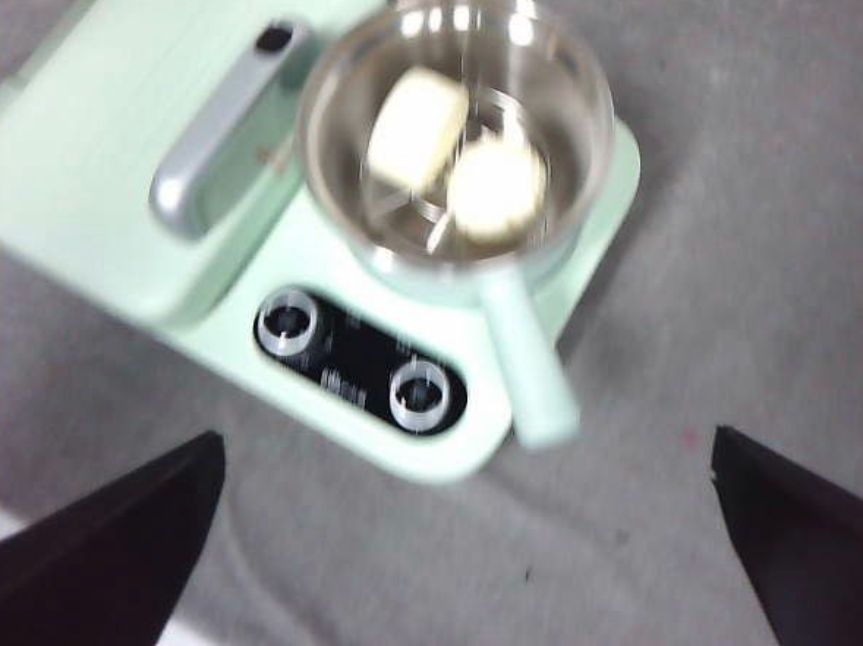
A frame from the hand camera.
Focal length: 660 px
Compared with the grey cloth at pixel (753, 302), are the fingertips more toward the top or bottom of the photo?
bottom
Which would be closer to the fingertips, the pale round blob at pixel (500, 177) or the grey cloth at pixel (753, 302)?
the pale round blob
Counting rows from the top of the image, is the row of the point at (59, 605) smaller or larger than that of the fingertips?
larger
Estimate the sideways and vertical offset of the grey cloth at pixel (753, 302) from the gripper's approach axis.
right: 19.0 cm, down: 9.4 cm
